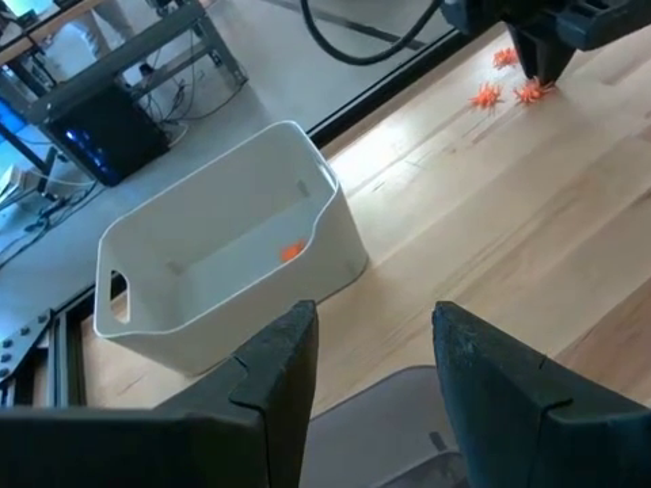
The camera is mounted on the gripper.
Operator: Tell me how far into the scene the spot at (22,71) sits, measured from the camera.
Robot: 293.2 centimetres
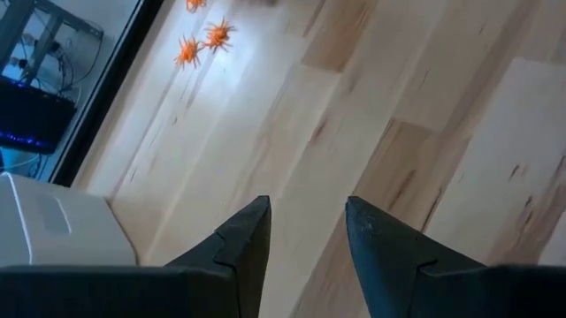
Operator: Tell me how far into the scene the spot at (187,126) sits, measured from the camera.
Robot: 26.4 centimetres
